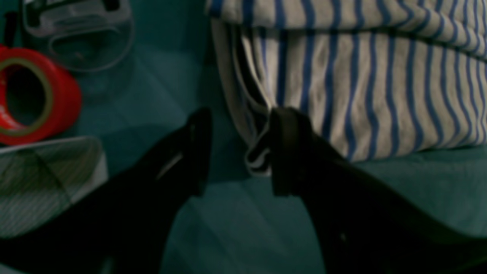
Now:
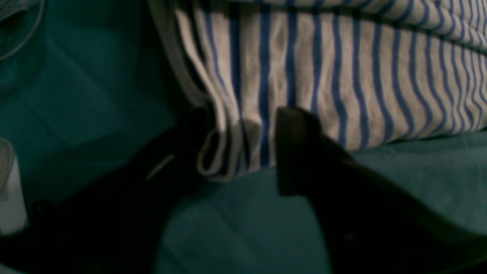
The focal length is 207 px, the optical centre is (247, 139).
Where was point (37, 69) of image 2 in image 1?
[125, 82]
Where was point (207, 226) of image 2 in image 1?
[246, 217]
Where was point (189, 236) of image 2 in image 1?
[231, 225]
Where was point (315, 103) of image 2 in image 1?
[350, 113]
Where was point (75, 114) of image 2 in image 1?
[151, 119]
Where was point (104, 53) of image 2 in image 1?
[175, 70]
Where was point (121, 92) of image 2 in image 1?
[186, 102]
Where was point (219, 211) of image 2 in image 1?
[257, 205]
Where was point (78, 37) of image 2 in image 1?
[157, 57]
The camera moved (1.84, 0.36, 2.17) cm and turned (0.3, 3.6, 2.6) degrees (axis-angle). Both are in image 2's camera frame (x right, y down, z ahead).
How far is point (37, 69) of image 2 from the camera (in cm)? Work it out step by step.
In image 1: (125, 82)
Lens distortion: small
With the camera's turn undone = (125, 82) rotated by (-0.3, -3.6, -2.6) degrees = (104, 87)
Disparity in x = 104 − 37 = 67 px
Pixels from centre = 104 − 247 = -143 px
Depth = (focal length × move right − pixels from centre × move ahead) ÷ disparity = (207 × 1.84 − (-143) × 2.17) ÷ 67 = (380.88 − (-310.31)) ÷ 67 = 691.19 ÷ 67 = 10.3 cm
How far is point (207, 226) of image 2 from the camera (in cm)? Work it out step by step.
In image 1: (246, 217)
Lens distortion: small
With the camera's turn undone = (246, 217) rotated by (-0.3, -3.6, -2.6) degrees = (237, 219)
Disparity in x = 237 − 207 = 30 px
Pixels from centre = 237 − 247 = -10 px
Depth = (focal length × move right − pixels from centre × move ahead) ÷ disparity = (207 × 1.84 − (-10) × 2.17) ÷ 30 = (380.88 − (-21.7)) ÷ 30 = 402.58 ÷ 30 = 13.4 cm
